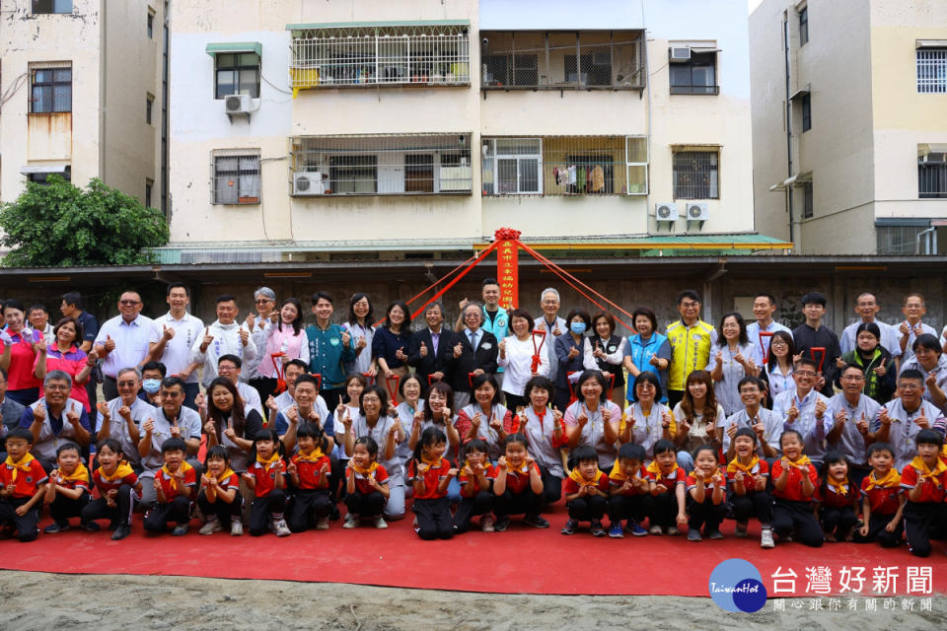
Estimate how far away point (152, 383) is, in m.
6.227
